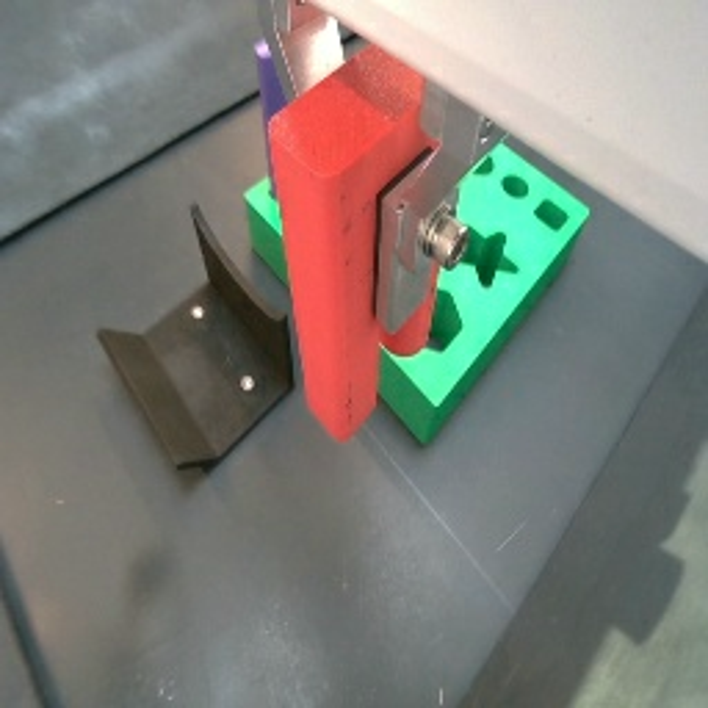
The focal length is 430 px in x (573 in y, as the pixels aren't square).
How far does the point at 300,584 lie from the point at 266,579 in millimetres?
24

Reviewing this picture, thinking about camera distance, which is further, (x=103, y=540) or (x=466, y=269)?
(x=466, y=269)

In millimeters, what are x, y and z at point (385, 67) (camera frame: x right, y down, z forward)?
(11, -59, 119)

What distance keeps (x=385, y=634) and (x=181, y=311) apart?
26.6 cm

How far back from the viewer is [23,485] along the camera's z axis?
1.070 ft

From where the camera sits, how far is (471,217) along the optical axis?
392 mm

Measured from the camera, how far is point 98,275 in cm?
41.6

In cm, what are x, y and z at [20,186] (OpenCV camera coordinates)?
(-32.7, -12.6, 43.0)

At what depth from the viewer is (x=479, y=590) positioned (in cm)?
30.2

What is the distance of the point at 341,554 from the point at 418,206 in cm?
24.2

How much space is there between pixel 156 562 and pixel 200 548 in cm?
3.1

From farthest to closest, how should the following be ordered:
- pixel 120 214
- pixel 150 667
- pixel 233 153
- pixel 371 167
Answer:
pixel 233 153, pixel 120 214, pixel 150 667, pixel 371 167

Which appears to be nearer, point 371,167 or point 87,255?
point 371,167

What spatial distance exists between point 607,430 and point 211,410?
32.8cm

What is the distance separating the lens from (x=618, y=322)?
0.408 metres

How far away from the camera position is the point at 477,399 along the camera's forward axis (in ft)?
1.208

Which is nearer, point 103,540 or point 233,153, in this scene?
point 103,540

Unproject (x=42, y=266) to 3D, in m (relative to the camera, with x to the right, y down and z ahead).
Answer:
(-0.297, -0.064, 0.420)

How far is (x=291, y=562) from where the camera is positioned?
0.308 m

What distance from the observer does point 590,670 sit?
0.238 m

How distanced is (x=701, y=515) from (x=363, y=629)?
219 millimetres

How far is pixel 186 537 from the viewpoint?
0.313 metres

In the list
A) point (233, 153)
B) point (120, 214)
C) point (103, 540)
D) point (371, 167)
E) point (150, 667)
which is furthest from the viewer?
point (233, 153)
